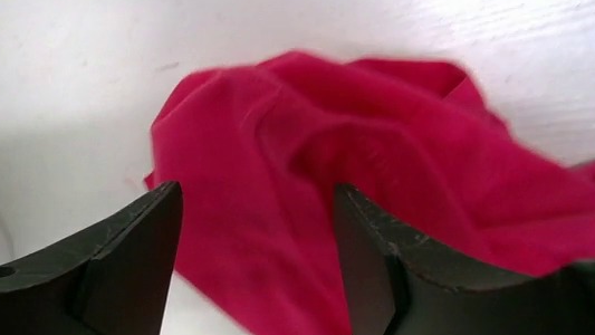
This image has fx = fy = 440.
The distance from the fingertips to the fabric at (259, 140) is 23 mm.
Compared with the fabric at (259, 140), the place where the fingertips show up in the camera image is lower.
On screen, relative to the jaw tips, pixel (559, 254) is lower.
